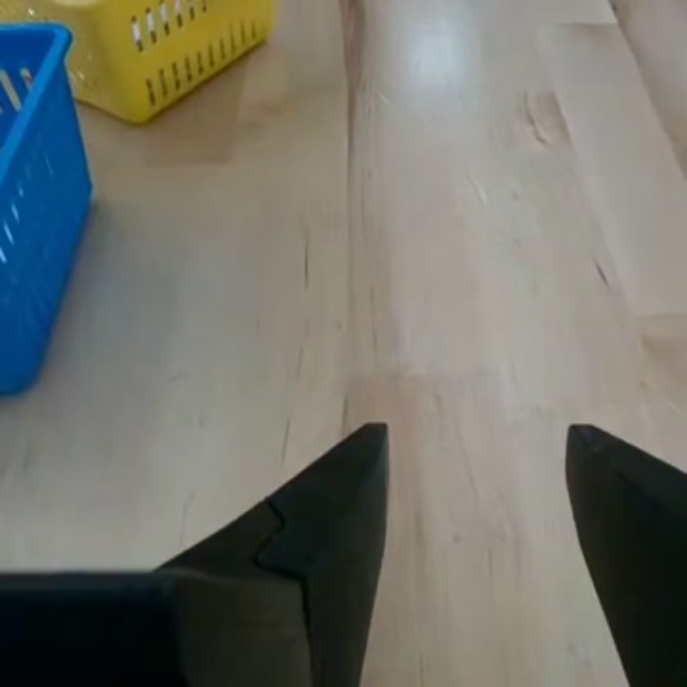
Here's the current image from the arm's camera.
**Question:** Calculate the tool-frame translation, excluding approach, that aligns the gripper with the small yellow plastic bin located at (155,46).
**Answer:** 11 cm left, 8 cm up.

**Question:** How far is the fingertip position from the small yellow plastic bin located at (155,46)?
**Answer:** 22 cm.

